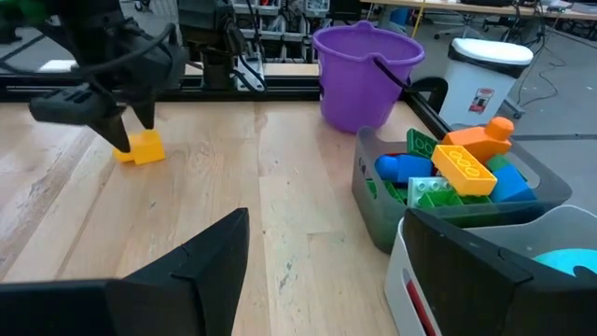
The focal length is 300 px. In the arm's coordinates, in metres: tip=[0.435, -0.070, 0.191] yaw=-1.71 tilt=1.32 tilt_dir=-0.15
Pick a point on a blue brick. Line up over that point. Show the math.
Blue brick: pixel (513, 190)
Going straight down, the gripper lands: below the image
Gap right in the image ≈ 0.196 m
Gap up in the image ≈ 0.143 m
Image right, in the arm's axes = (cos(yaw), sin(yaw)) = (cos(-1.71), sin(-1.71)) = (-0.139, -0.990)
Image up, in the arm's axes = (-sin(yaw), cos(yaw)) = (0.990, -0.139)
Move = gap right × image right + gap up × image up = 0.196 × (-0.139, -0.990) + 0.143 × (0.990, -0.139) = (0.114, -0.214) m
Target = tip + move = (0.435, -0.070) + (0.114, -0.214) = (0.549, -0.284) m
Distance to move = √(0.114² + (-0.214)²) = 0.242 m
Lined up already (within 0.02 m)? 0.242 ≥ 0.02, so no
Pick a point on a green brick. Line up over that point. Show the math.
Green brick: pixel (444, 197)
Going straight down, the gripper lands: below the image
Gap right in the image ≈ 0.136 m
Gap up in the image ≈ 0.147 m
Image right, in the arm's axes = (cos(yaw), sin(yaw)) = (cos(-1.71), sin(-1.71)) = (-0.139, -0.990)
Image up, in the arm's axes = (-sin(yaw), cos(yaw)) = (0.990, -0.139)
Move = gap right × image right + gap up × image up = 0.136 × (-0.139, -0.990) + 0.147 × (0.990, -0.139) = (0.127, -0.155) m
Target = tip + move = (0.435, -0.070) + (0.127, -0.155) = (0.562, -0.225) m
Distance to move = √(0.127² + (-0.155)²) = 0.200 m
Lined up already (within 0.02 m)? 0.200 ≥ 0.02, so no
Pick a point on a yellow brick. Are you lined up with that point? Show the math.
Yellow brick: pixel (469, 176)
Going straight down, the gripper lands: below the image
Gap right in the image ≈ 0.151 m
Gap up in the image ≈ 0.147 m
Image right, in the arm's axes = (cos(yaw), sin(yaw)) = (cos(-1.71), sin(-1.71)) = (-0.139, -0.990)
Image up, in the arm's axes = (-sin(yaw), cos(yaw)) = (0.990, -0.139)
Move = gap right × image right + gap up × image up = 0.151 × (-0.139, -0.990) + 0.147 × (0.990, -0.139) = (0.125, -0.170) m
Target = tip + move = (0.435, -0.070) + (0.125, -0.170) = (0.560, -0.240) m
Distance to move = √(0.125² + (-0.170)²) = 0.211 m
Lined up (within 0.02 m)? 0.211 ≥ 0.02, so no
